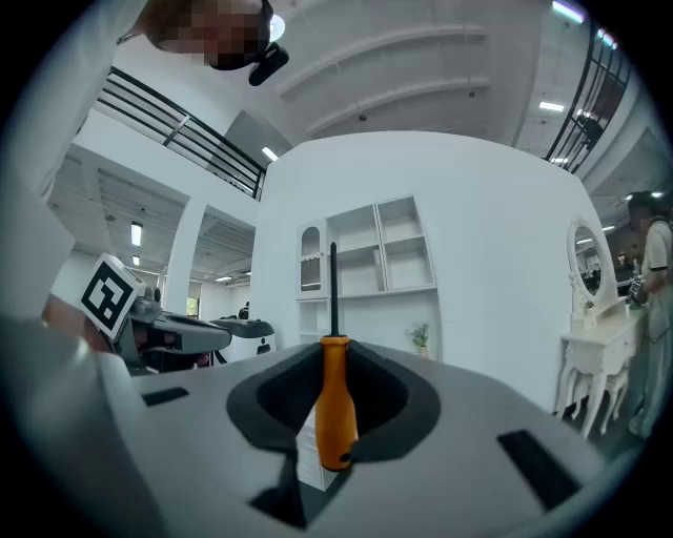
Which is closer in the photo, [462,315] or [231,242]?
[462,315]

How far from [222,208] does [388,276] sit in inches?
80.46

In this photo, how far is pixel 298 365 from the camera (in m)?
0.078

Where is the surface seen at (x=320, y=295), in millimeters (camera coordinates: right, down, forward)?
(-110, 208, 1110)

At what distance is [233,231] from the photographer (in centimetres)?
238.0

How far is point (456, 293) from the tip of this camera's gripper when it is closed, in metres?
1.146

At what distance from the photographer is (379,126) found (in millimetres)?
2926

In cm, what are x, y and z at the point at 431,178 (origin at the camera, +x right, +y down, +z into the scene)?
(81.7, -75.4, 112.8)

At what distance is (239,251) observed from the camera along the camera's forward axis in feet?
10.484

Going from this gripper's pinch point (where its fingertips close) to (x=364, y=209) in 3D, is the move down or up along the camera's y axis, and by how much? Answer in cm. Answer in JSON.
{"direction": "up", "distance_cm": 48.2}

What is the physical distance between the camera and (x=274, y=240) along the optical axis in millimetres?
1844

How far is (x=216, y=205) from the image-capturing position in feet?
5.240

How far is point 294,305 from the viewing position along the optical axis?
1.495 m

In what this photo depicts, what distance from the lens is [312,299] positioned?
3.727 feet

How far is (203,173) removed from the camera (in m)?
1.433

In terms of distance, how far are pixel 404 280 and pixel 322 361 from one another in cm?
113.4

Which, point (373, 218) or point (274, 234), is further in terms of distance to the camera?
point (274, 234)

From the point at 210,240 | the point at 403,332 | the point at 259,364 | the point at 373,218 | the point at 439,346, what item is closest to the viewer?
the point at 259,364

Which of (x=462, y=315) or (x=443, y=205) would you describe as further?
(x=443, y=205)

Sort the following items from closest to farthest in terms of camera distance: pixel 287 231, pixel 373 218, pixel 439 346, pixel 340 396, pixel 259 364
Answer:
pixel 259 364
pixel 340 396
pixel 439 346
pixel 373 218
pixel 287 231

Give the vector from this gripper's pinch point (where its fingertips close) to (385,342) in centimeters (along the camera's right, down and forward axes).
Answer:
(37.2, 50.2, 96.6)

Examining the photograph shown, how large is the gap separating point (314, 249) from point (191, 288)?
269.97 inches

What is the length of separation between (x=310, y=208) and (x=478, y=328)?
1.822 meters

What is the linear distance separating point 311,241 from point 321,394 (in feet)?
3.949

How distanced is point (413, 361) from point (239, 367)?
0.300ft

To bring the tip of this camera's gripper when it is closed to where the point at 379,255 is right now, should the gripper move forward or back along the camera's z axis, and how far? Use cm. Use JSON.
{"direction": "forward", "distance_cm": 88.8}

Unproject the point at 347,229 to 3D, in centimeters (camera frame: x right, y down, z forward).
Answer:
(10.7, -33.5, 140.9)
